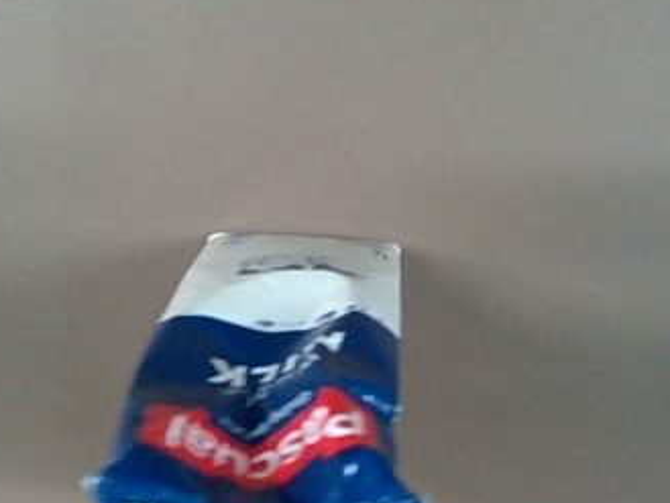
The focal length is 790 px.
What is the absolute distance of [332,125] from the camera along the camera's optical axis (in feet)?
0.975

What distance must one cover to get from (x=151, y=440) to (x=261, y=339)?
57 millimetres

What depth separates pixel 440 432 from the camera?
32.7 cm

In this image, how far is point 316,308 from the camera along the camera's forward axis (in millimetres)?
212

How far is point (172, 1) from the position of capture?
28.7 cm

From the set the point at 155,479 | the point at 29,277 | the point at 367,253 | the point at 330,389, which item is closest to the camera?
the point at 155,479

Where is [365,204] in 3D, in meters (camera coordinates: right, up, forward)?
(0.011, 0.017, 0.304)

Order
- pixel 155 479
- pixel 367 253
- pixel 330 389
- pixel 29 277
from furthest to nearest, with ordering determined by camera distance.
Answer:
pixel 29 277 → pixel 367 253 → pixel 330 389 → pixel 155 479

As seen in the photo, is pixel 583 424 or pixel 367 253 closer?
pixel 367 253

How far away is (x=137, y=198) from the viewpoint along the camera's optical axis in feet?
1.001

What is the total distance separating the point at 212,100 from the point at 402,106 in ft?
0.229

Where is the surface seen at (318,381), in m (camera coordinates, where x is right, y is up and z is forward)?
(-0.004, -0.028, 0.166)

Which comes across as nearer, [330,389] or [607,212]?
[330,389]

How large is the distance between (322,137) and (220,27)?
0.054 metres

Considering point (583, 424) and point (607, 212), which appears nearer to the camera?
point (607, 212)

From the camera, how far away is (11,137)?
300mm

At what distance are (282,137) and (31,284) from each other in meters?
0.119

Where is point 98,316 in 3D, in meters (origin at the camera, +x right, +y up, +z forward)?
(-0.097, -0.027, 0.317)

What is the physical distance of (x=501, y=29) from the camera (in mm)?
288

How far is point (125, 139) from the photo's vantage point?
30.0 centimetres

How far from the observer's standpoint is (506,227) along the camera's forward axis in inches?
12.02

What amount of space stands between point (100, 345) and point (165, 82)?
110 mm

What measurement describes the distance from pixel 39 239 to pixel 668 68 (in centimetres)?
24.3
